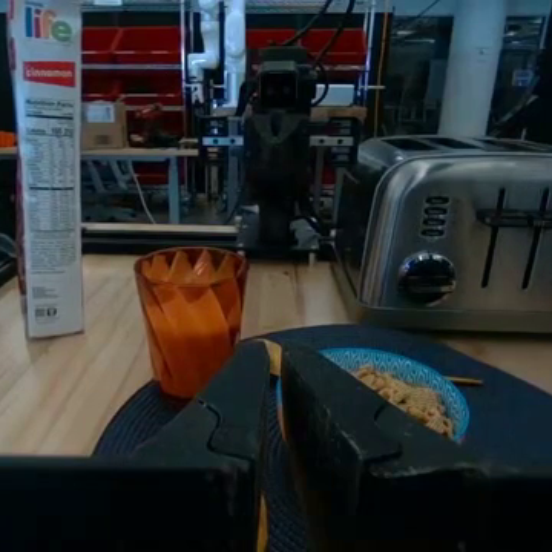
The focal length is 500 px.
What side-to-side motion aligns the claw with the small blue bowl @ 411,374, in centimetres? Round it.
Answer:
12 centimetres right
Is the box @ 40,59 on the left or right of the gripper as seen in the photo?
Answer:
left
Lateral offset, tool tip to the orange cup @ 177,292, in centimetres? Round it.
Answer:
5 centimetres left
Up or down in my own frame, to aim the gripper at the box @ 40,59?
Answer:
up
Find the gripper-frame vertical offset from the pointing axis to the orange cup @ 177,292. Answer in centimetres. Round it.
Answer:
8 centimetres down
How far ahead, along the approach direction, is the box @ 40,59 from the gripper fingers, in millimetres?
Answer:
about 365 millimetres
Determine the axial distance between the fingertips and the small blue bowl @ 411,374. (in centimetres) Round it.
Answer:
about 22 centimetres
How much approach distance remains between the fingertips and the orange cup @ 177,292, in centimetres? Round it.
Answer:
about 25 centimetres
